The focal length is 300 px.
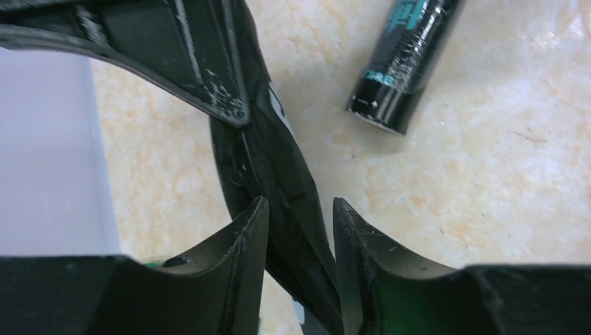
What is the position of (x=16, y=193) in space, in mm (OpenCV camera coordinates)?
(-410, 38, 430)

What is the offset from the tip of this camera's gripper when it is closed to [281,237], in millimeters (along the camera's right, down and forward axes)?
(-11, 22, 27)

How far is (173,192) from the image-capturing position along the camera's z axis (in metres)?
0.47

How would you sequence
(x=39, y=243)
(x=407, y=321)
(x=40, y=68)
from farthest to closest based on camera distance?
(x=40, y=68) > (x=39, y=243) > (x=407, y=321)

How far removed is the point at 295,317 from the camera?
38.5 centimetres

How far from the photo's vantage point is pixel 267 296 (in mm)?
402

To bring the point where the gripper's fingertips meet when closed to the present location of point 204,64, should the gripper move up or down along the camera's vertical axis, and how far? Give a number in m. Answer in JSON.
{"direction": "up", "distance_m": 0.075}

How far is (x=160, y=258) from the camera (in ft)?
1.57

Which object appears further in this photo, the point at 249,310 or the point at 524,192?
the point at 524,192

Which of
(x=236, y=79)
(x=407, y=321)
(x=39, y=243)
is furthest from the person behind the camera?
(x=39, y=243)

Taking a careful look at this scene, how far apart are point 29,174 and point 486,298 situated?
1.967 ft

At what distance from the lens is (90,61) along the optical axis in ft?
1.82

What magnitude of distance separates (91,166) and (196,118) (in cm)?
24.4

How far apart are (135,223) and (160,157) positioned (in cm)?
12.5

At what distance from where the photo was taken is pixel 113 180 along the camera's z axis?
1.730 ft

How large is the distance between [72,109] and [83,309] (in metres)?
0.64

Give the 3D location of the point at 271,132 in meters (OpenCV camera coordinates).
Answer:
(-0.018, -0.022, 0.185)

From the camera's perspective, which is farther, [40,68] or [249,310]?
[40,68]

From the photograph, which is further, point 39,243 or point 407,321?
point 39,243

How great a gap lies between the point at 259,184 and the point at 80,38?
109 millimetres

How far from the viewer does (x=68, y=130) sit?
512mm

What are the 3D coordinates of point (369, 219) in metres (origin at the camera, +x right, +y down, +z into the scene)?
(0.080, 0.060, 0.348)

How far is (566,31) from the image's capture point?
27.5 centimetres

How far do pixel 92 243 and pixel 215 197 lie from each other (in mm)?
254

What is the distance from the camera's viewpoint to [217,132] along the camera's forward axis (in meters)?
0.18

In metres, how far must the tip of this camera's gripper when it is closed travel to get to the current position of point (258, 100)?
0.08

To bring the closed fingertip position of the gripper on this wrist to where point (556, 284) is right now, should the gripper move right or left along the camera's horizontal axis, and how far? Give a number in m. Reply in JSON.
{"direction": "right", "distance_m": 0.027}
